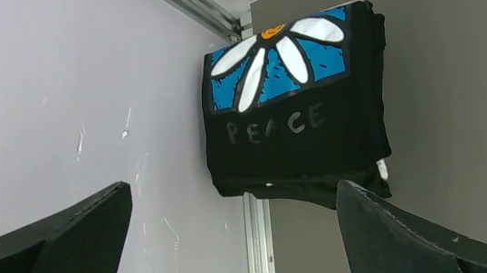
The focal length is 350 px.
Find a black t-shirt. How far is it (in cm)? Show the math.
Pixel: (292, 93)
Edge pixels: (202, 111), (382, 102)
Apparent span = √((382 - 202)² + (111 - 102)²) = 180 px
Physical span ≈ 22.8 cm
Depth = focal length · physical span / apparent span = 350 · 22.8 / 180 = 44.3 cm
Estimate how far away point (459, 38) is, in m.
0.396
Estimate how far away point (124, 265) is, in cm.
37.3
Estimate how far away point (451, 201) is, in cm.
38.2
